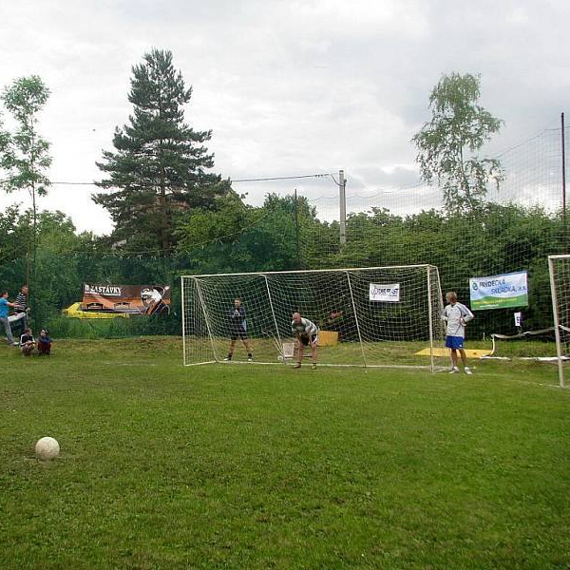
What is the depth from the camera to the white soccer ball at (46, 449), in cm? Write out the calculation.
Opposite edges: (34, 448), (60, 448)
Real span across the line of sight ≈ 26.2 cm
Apparent span = 60 − 34 = 26 px
Focal length ≈ 620 px
Distance from the camera = focal length × real span / apparent span = 620 × 26.2 / 26 = 624.8 cm
